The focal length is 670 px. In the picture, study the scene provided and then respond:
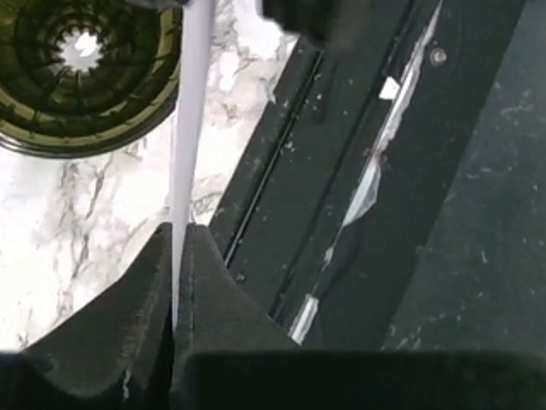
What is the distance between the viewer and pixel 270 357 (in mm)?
34

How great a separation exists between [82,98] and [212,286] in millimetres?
194

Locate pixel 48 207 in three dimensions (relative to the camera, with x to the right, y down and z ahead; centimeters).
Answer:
(-15.0, 0.2, 43.6)

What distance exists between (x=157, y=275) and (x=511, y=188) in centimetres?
44.2

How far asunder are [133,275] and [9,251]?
35.8 cm

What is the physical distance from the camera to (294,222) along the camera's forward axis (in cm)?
47.4

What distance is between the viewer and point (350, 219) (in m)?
0.481

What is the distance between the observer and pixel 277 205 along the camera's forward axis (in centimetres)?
47.1

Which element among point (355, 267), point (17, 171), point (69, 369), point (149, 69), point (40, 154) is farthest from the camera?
point (355, 267)

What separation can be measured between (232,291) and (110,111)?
0.174 metres

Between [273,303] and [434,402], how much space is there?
0.445 m

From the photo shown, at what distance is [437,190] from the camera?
49.4cm

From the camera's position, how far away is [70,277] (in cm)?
44.3

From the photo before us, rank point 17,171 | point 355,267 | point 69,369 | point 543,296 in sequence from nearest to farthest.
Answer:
point 69,369 → point 17,171 → point 355,267 → point 543,296

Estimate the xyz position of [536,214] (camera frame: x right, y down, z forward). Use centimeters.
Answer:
(19.3, 0.6, 51.2)

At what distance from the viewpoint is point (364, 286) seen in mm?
486

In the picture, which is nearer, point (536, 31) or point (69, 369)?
point (69, 369)

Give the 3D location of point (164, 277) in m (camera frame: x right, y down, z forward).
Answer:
(-0.018, 0.012, 0.109)

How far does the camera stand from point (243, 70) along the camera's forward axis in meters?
0.459

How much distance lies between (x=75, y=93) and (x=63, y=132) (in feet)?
0.133

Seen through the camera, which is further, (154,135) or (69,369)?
(154,135)

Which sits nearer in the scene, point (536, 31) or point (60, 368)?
point (60, 368)

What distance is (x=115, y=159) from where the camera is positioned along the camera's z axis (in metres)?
0.444
